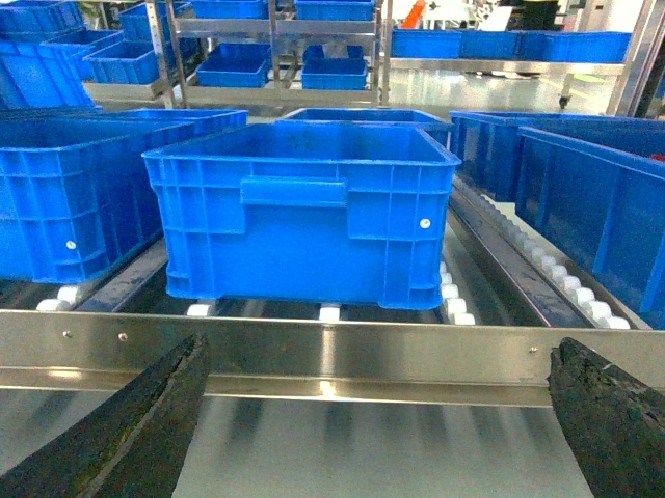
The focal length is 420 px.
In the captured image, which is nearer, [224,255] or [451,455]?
[224,255]

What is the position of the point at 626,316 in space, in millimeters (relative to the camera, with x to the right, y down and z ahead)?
(342, 70, 492)

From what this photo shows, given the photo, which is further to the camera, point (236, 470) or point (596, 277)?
point (236, 470)

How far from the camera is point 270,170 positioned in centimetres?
40.5

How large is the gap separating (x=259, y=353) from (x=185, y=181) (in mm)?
189

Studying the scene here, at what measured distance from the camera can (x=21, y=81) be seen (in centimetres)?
98.6

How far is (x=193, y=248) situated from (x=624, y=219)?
0.503m

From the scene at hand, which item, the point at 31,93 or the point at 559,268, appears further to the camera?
the point at 31,93

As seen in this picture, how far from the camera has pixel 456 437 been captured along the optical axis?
730 mm

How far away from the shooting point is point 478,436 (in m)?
0.731

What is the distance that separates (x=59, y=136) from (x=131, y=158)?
421 mm

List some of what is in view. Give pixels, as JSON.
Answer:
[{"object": "rail", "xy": [333, 354]}]

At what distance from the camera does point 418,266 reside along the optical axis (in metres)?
0.436

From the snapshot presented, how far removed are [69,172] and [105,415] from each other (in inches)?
18.79

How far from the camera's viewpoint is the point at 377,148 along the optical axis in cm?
80.7

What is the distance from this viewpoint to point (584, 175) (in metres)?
0.578

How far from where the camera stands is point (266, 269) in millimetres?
453

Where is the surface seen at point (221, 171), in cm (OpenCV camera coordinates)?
(-11.6, -8.5, 40.7)
